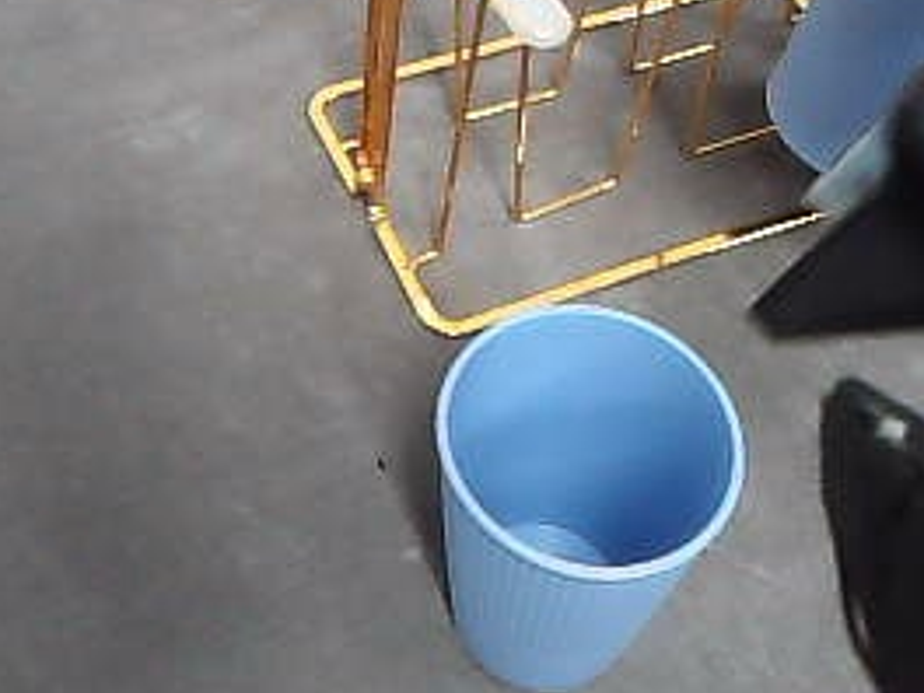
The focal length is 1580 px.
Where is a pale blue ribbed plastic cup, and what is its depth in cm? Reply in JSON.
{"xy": [586, 428], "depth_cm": 48.9}
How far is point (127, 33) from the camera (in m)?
0.690
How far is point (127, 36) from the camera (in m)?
0.688
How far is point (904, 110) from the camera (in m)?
0.382
